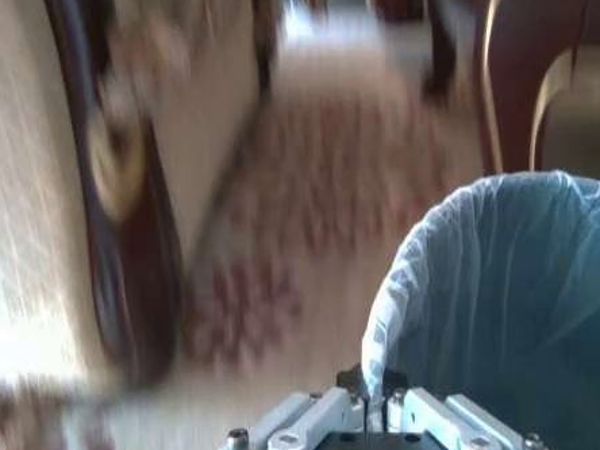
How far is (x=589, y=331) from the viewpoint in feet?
0.710

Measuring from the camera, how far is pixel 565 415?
216 mm

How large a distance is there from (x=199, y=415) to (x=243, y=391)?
0.215 ft

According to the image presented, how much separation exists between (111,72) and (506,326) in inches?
16.12

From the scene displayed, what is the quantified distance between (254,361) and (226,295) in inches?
5.60

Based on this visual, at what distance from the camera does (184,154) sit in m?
0.669

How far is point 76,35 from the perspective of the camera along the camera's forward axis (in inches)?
17.50

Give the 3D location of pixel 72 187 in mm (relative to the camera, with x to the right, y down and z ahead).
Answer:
(-233, -29, 481)

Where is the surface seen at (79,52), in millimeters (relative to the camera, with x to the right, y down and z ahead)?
(-211, -125, 449)

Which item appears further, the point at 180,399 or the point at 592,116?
the point at 180,399

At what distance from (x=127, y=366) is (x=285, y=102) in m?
0.905

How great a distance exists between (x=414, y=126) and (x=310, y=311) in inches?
24.21

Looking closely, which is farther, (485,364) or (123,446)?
(123,446)

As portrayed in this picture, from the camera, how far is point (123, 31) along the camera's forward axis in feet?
1.503

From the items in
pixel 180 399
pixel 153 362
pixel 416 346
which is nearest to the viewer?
pixel 416 346

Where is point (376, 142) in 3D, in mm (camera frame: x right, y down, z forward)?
(202, -162, 1141)

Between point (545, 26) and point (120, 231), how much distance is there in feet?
1.654

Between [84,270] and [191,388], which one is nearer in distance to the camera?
[84,270]

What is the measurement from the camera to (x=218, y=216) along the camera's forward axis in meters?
0.914

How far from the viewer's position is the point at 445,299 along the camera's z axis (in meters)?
0.212

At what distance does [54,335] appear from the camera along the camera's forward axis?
0.528 meters

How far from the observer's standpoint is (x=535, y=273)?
222 millimetres

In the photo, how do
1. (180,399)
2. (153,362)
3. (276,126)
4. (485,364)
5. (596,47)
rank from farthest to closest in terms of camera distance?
(276,126) → (180,399) → (153,362) → (596,47) → (485,364)
